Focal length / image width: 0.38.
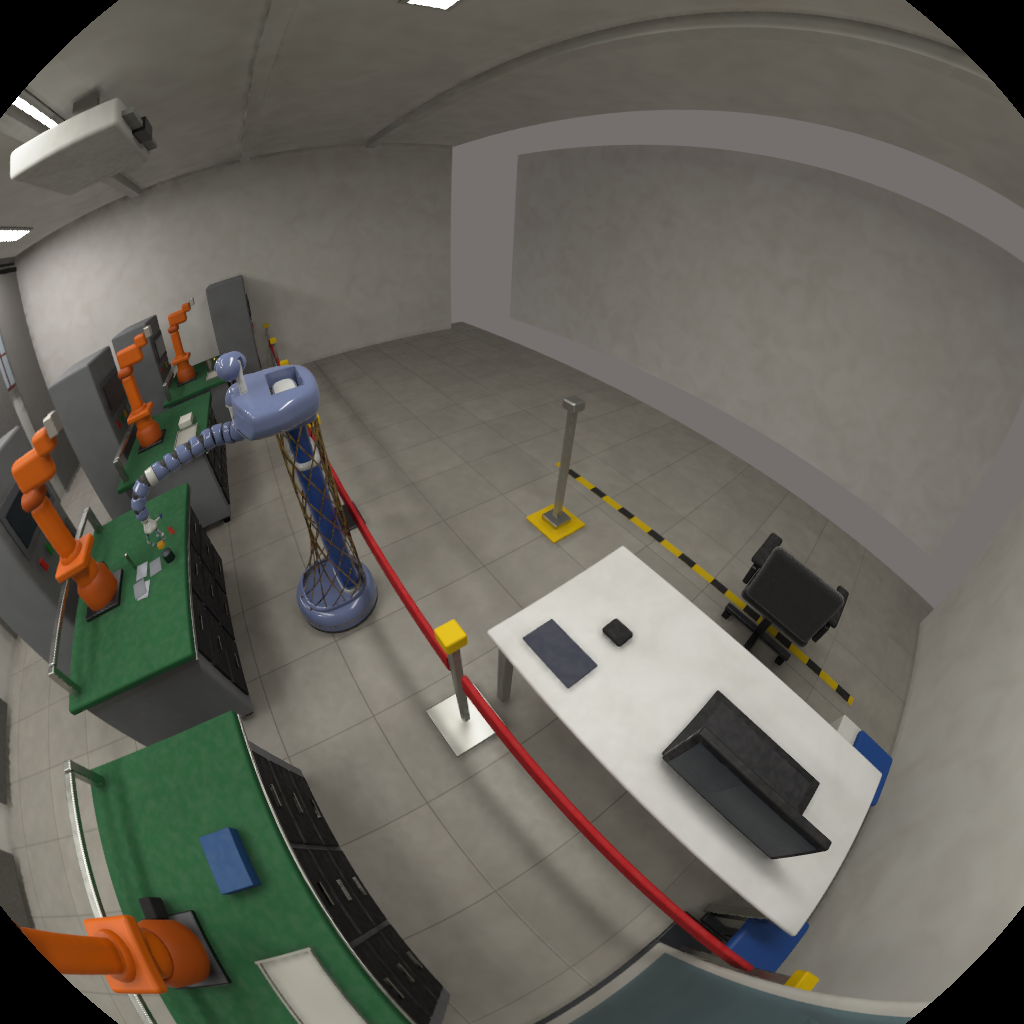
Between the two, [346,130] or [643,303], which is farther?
[643,303]

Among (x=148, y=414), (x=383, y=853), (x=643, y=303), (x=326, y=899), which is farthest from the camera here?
(x=643, y=303)

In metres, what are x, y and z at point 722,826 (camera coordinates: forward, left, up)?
(0.956, -0.779, -1.164)

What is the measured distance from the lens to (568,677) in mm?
1456

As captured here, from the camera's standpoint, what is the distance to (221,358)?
49.70 inches

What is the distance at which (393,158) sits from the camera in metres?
4.614

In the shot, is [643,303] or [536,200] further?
[536,200]

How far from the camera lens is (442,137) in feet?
14.309

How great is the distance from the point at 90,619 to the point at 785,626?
399.6 centimetres

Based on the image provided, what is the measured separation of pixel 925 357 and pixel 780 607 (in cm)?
411.5

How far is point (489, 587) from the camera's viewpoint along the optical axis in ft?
8.896

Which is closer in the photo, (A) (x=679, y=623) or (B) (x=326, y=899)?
(B) (x=326, y=899)

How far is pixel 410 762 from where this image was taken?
176.1cm

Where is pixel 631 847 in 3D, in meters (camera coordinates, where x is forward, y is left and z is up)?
(1.418, -0.618, -1.735)

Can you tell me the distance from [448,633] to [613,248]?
22.260 ft

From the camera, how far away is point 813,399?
398.7 centimetres

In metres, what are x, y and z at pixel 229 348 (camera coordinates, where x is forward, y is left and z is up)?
(4.424, 4.258, 2.464)

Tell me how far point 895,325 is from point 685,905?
579.0 cm

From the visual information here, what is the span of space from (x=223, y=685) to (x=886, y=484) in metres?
6.849

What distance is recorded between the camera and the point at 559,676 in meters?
1.459

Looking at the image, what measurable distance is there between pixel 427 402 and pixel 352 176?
4.581 meters

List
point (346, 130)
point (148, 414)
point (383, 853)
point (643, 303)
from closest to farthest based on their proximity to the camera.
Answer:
point (383, 853)
point (148, 414)
point (346, 130)
point (643, 303)

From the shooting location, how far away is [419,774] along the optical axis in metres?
1.715
